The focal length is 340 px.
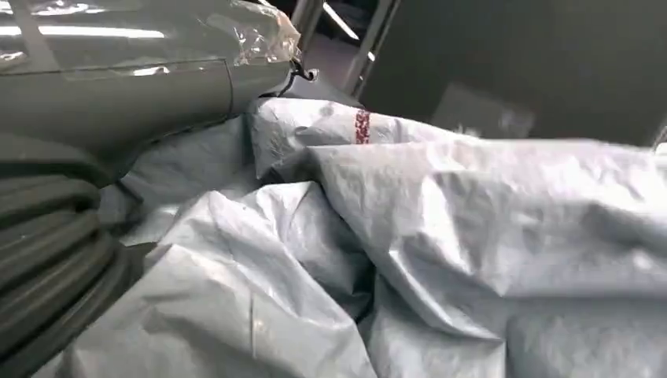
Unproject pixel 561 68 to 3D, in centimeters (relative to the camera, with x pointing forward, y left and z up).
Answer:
(16.2, -10.8, 5.9)

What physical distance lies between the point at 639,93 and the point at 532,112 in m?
0.04

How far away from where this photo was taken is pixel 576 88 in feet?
0.52

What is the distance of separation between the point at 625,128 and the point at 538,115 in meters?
0.04

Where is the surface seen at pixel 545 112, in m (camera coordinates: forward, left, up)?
(0.165, -0.102, 0.039)

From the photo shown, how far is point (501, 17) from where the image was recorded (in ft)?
0.56

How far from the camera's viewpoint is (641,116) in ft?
0.50

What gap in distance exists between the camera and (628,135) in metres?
0.15

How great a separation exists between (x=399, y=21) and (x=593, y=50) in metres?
0.10

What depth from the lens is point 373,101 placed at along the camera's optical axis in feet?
0.65

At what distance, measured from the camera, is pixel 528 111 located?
0.17 metres

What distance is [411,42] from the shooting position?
0.19 m

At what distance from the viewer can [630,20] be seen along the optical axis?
5.97 inches

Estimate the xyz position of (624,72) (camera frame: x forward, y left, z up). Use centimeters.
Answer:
(15.3, -13.1, 5.5)

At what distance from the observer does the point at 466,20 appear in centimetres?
17.7

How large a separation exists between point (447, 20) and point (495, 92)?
0.155 ft

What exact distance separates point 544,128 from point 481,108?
3.2 centimetres
